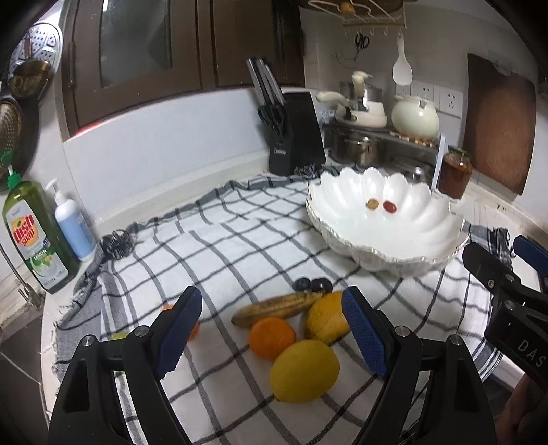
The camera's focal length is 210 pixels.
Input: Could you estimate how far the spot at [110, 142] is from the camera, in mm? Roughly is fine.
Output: 321
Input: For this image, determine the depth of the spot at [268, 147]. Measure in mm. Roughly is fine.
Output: 605
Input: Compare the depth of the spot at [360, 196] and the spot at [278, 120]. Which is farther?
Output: spot at [278, 120]
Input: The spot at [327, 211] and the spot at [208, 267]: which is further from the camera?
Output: spot at [327, 211]
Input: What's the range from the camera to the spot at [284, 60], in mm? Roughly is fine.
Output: 547
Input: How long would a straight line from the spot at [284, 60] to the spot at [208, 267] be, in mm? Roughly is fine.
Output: 702
